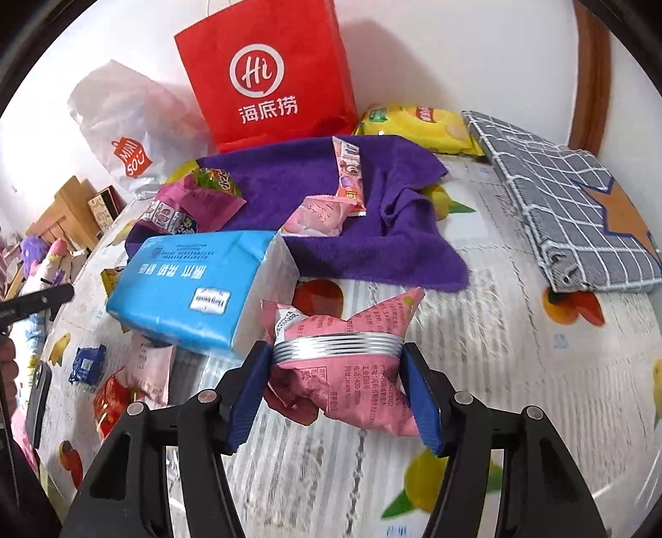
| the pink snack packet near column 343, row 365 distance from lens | 9.4 cm |
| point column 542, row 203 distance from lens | 17.8 cm |
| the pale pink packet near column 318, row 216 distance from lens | 22.3 cm |
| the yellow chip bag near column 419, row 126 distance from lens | 30.8 cm |
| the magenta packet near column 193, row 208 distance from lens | 24.6 cm |
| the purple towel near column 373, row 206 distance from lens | 24.3 cm |
